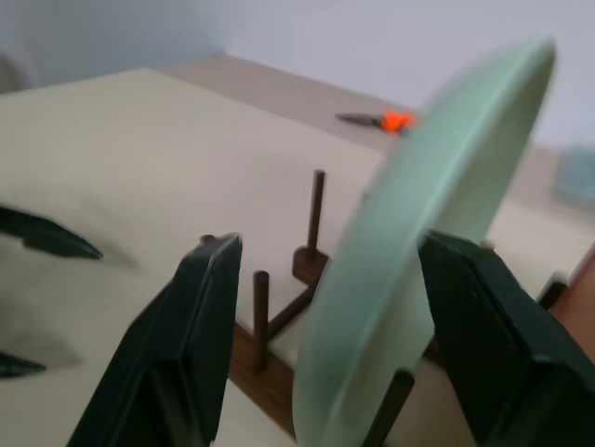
**Question:** In this picture, how far from the camera is pixel (441, 264)? Give it in mm.
**Answer:** 84

**Question:** What's the distance between pixel (458, 168) and pixel (343, 399)? Give it in mm.
**Answer:** 66

**Question:** what's the real distance pixel (469, 307) to pixel (193, 261)
Give it in mm.
**Answer:** 57

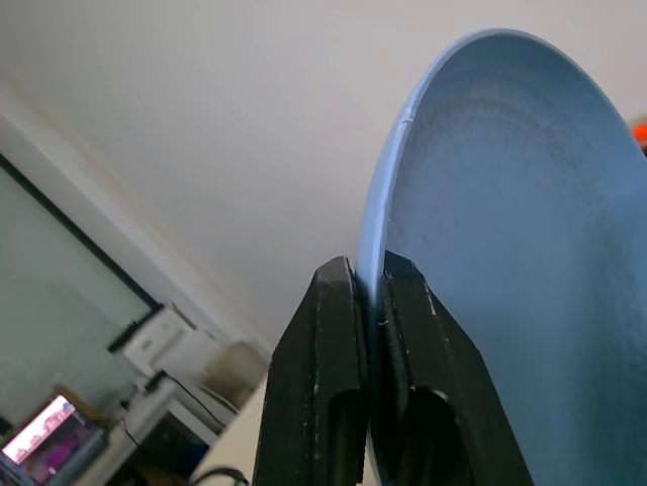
**Question:** In this picture, how far from the camera is pixel (455, 110)? Give it in mm.
**Answer:** 135

**Question:** What's the distance between pixel (408, 282) and pixel (501, 282)? Give it in mm.
**Answer:** 93

**Question:** what's the real distance pixel (354, 67) to pixel (593, 224)
Give it in mm.
**Answer:** 709

